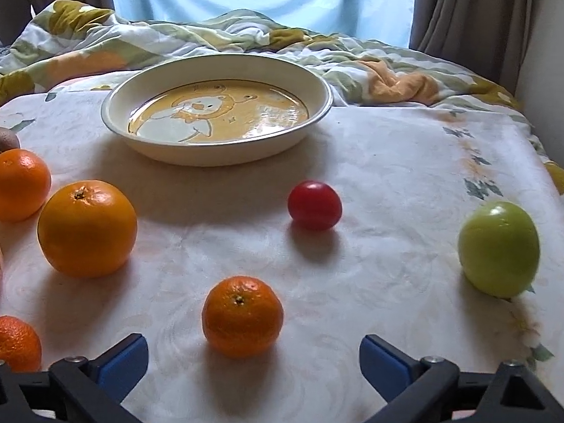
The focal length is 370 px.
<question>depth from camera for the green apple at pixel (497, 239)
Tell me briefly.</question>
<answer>Roughly 6.4 inches.</answer>
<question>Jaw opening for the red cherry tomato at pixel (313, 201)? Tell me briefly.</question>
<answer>About 1.2 inches, judging by the image.</answer>
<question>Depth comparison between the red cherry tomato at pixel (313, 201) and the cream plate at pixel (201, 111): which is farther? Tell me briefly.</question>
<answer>Probably the cream plate.</answer>
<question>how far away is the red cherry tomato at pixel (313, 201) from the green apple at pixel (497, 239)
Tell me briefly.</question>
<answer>Approximately 4.3 inches.</answer>
